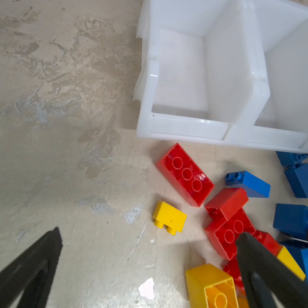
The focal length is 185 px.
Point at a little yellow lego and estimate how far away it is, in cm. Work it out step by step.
Location: (169, 216)
Edge pixels: (154, 211), (183, 226)
Apparent span = √((183 - 154)² + (226 - 211)²) = 33 px
Real span ≈ 3.6 cm
Distance = focal length · real span / apparent span = 185 · 3.6 / 33 = 20.2 cm
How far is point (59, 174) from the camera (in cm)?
19.5
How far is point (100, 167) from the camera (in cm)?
20.8
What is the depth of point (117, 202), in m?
0.20
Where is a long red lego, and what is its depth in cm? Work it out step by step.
Location: (186, 174)
Edge pixels: (166, 153), (205, 199)
Apparent span = √((205 - 166)² + (199 - 153)²) = 60 px
Real span ≈ 6.5 cm
Distance = focal length · real span / apparent span = 185 · 6.5 / 60 = 20.0 cm
